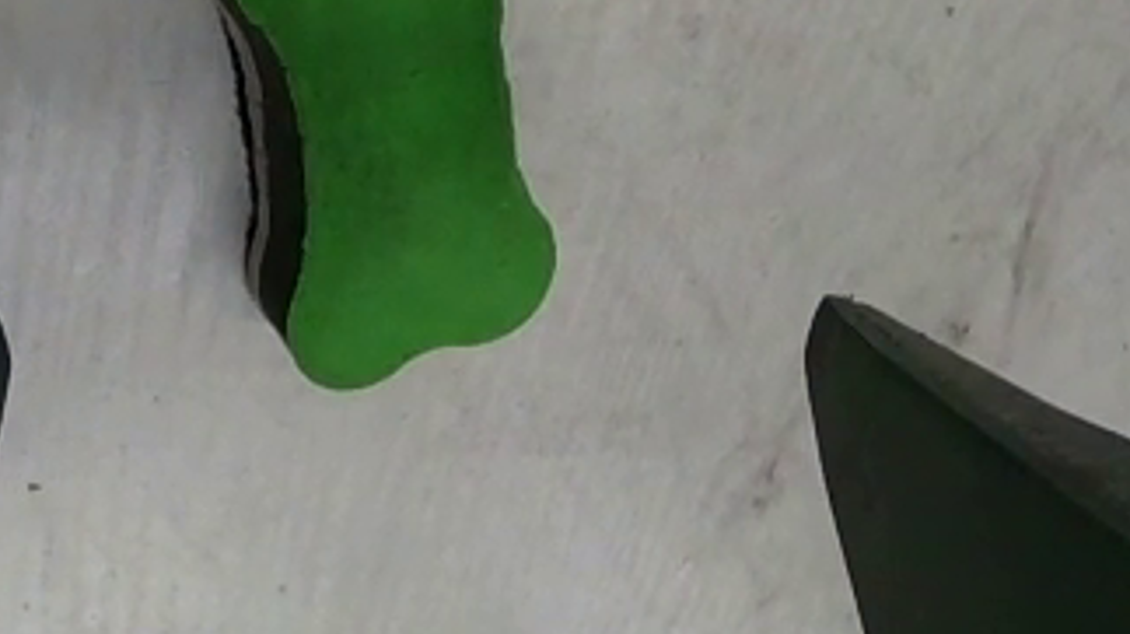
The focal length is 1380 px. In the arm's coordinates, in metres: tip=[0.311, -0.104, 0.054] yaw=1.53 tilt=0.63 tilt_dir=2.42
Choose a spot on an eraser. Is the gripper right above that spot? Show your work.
Eraser: pixel (383, 106)
Going straight down, the gripper lands at: (309, 227)
Offset right in the image ≈ 0.010 m
Offset up in the image ≈ 0.014 m
Image right, in the arm's axes = (cos(yaw), sin(yaw)) = (cos(1.53), sin(1.53)) = (0.041, 0.999)
Image up, in the arm's axes = (-sin(yaw), cos(yaw)) = (-0.999, 0.041)
Move = offset right × image right + offset up × image up = 0.010 × (0.041, 0.999) + 0.014 × (-0.999, 0.041) = (-0.014, 0.011) m
Goal = tip + move = (0.311, -0.104) + (-0.014, 0.011) = (0.297, -0.093) m
Length of the move = √((-0.014)² + 0.011²) = 0.018 m
Lined up (within 0.02 m)? 0.018 < 0.02, so yes
